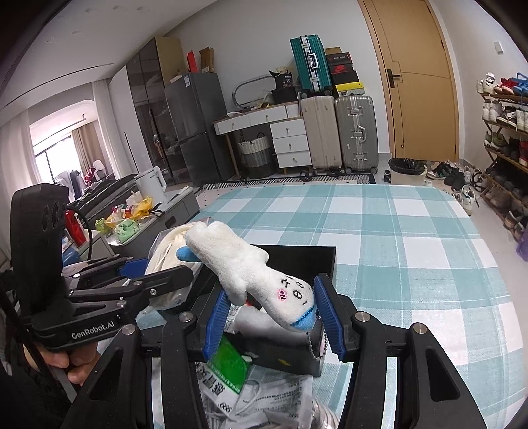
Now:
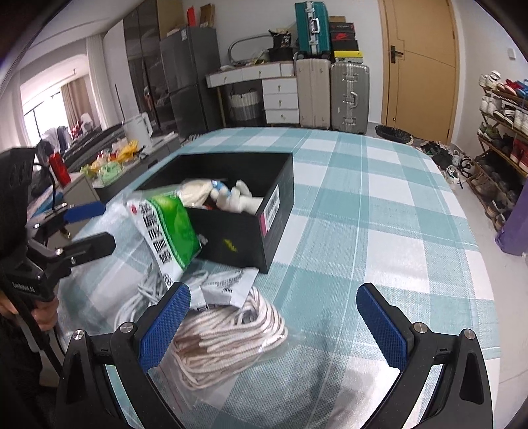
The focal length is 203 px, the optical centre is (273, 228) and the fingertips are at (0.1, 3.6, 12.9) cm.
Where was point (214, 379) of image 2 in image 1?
out of view
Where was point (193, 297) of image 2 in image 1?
[255, 418]
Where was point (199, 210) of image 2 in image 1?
[247, 338]
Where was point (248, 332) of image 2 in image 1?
out of view
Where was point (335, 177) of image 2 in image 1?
[371, 249]
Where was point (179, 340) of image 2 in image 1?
out of view
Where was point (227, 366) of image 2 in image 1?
out of view
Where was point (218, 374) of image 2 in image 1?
out of view
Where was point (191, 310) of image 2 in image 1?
[252, 423]
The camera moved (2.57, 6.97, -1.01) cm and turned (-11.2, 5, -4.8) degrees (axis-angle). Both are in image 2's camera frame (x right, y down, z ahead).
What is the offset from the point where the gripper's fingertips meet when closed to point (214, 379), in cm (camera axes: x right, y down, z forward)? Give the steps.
Same point in image 1: out of view, so can't triangulate
Estimated depth ≈ 11.4 cm
Right of the camera ≈ -4.4 cm
Down from the camera ≈ 11.1 cm
From the fingertips = (right, down, depth) - fingertips = (-4.4, 11.1, 11.4) - (0.1, 3.6, 12.9) = (-4.5, 7.5, -1.5) cm
Would the fingertips close on that exact spot? no
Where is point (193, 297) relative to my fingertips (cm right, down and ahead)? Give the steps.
Same point in image 1: (255, 418)
Lens distortion: too large to triangulate
Estimated depth ≈ 14.0 cm
Right of the camera ≈ -6.1 cm
Down from the camera ≈ 5.2 cm
From the fingertips = (right, down, depth) - fingertips = (-6.1, 5.2, 14.0) - (0.1, 3.6, 12.9) = (-6.2, 1.6, 1.1) cm
Would the fingertips close on that exact spot? no
